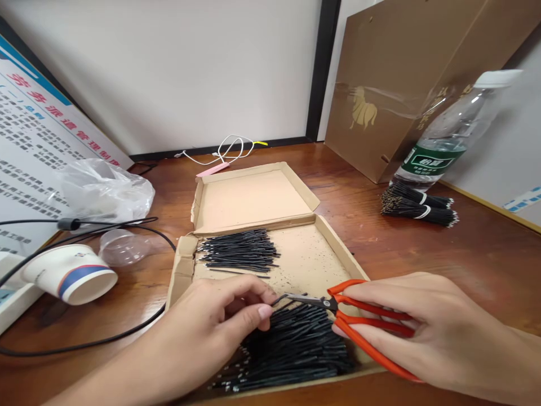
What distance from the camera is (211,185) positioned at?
419 millimetres

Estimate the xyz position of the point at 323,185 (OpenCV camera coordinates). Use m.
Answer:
(0.114, -0.050, 0.417)

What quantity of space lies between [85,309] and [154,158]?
0.57 meters

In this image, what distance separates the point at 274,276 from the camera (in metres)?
0.24

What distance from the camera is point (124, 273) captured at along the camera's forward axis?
0.816 feet

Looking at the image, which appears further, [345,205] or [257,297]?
[345,205]

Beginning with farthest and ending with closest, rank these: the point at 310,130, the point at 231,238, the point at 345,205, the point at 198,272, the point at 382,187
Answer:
1. the point at 310,130
2. the point at 382,187
3. the point at 345,205
4. the point at 231,238
5. the point at 198,272

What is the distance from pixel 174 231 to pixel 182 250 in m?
0.09

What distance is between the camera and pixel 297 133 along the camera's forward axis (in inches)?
24.49

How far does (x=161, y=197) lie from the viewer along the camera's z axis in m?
0.41

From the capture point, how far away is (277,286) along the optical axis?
0.752 feet

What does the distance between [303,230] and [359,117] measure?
369 millimetres

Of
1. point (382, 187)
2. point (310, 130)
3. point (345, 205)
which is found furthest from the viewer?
point (310, 130)

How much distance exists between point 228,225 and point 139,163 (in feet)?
1.69

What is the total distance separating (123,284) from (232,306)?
186mm

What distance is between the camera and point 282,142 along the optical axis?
0.63 meters

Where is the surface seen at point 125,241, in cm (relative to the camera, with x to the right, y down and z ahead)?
(-25.4, 8.9, 29.3)

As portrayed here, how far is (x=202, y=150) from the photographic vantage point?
60.7 cm

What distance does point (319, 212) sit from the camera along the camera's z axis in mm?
343

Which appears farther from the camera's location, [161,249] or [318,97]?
[318,97]

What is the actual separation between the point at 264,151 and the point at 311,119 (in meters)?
0.19

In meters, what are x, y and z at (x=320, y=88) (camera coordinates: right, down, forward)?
(0.130, -0.408, 0.515)

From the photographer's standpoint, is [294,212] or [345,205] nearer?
[294,212]
